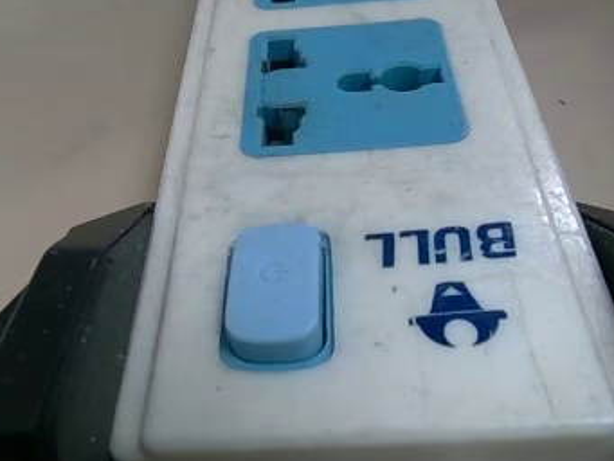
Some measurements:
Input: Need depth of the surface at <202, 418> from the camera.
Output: In camera coordinates, the surface at <202, 418> has a depth of 7.4 centimetres.
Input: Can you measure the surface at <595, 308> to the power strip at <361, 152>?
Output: Measured in 3D, the distance from the surface at <595, 308> to the power strip at <361, 152> is 3.8 centimetres.
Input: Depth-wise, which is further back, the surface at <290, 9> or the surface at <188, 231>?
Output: Comparing the surface at <290, 9> with the surface at <188, 231>, the object at greater depth is the surface at <290, 9>.
